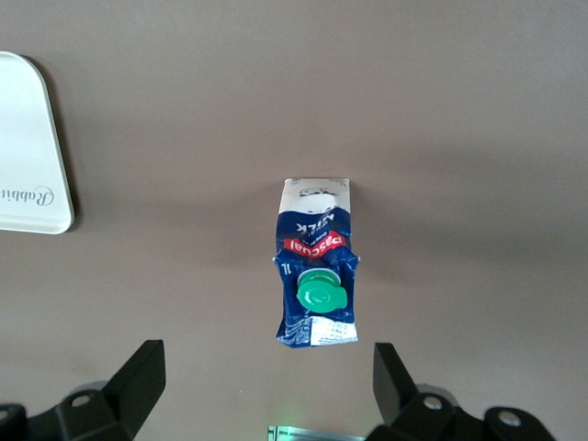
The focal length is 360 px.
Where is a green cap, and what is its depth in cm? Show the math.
Location: (322, 294)
Opposite edges: (298, 290), (344, 290)
Span in the image = 344 - 298 = 46 px
Physical span ≈ 3.3 cm
Depth = focal length × physical span / span in the image = 360 × 3.3 / 46 = 25.8 cm
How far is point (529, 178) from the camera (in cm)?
39.4
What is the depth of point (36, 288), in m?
0.531
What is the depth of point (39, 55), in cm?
39.3
